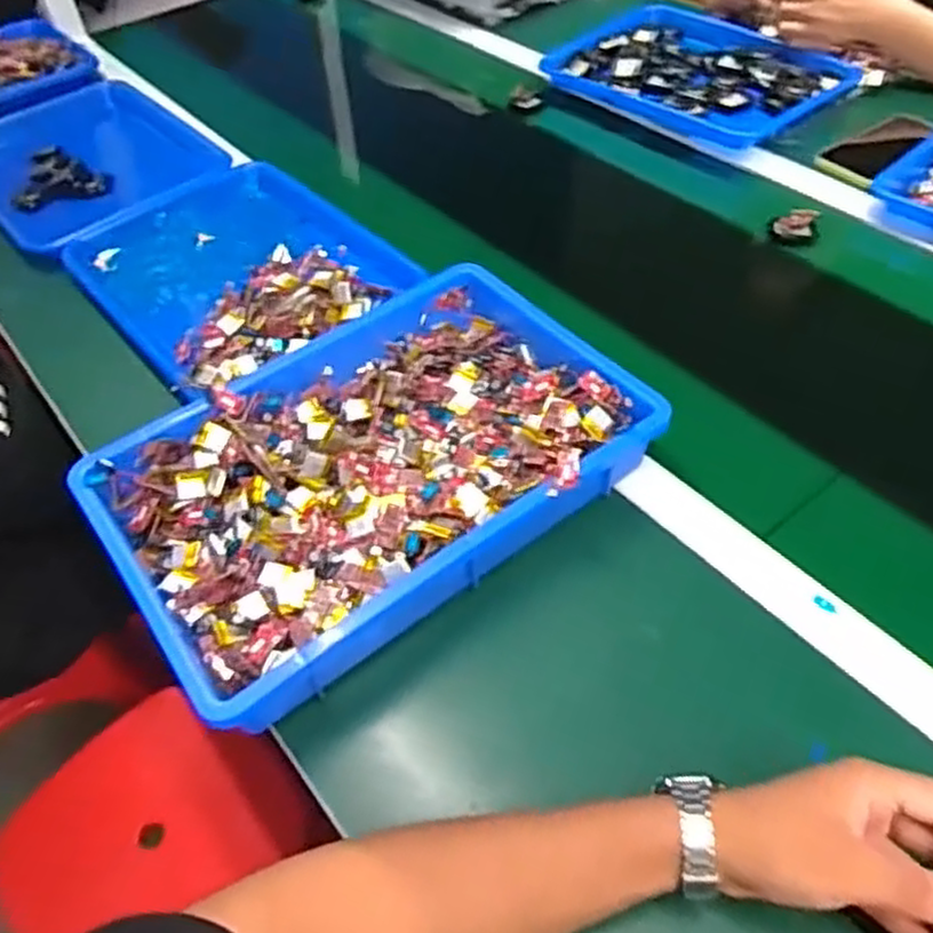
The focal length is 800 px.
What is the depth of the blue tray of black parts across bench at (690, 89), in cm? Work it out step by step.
Endpoints: (541, 61), (860, 79)
True span ≈ 40.3 cm
Span in pixels = √((860 − 541)² + (79 − 61)²) = 320 px
Distance = focal length × true span ÷ span in pixels = 800 × 40.3 ÷ 320 = 100.7 cm
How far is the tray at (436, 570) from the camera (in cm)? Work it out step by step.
Endpoints: (174, 673), (661, 395)
True span ≈ 41.0 cm
Span in pixels = √((661 − 174)² + (673 − 395)²) = 561 px
Distance = focal length × true span ÷ span in pixels = 800 × 41.0 ÷ 561 = 58.5 cm
